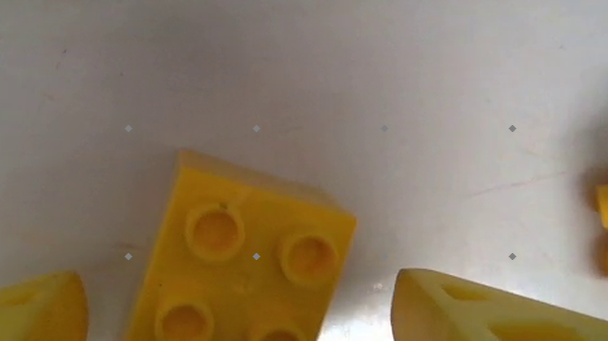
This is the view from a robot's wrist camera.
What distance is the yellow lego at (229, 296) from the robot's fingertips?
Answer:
approx. 1.1 cm
